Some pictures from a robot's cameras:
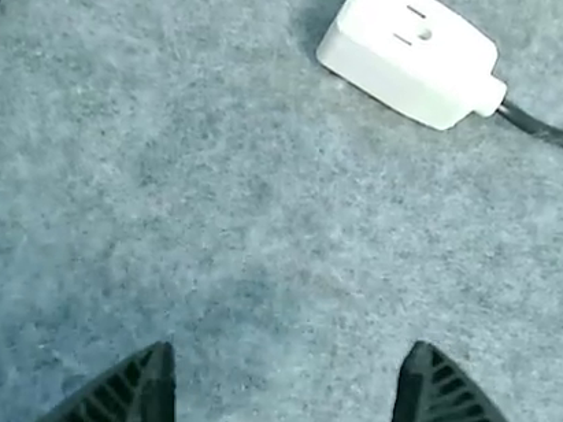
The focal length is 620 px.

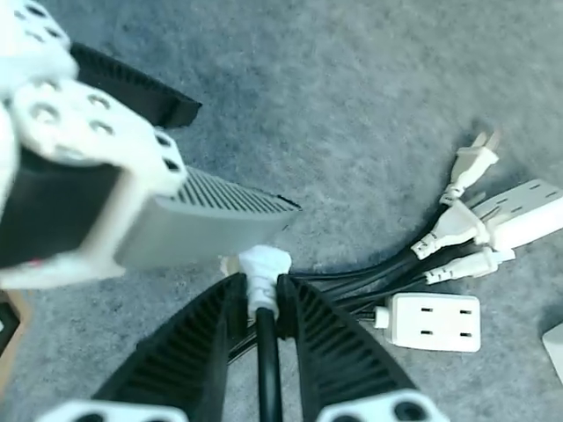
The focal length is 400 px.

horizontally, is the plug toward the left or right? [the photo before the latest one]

Right.

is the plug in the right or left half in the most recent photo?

Right.

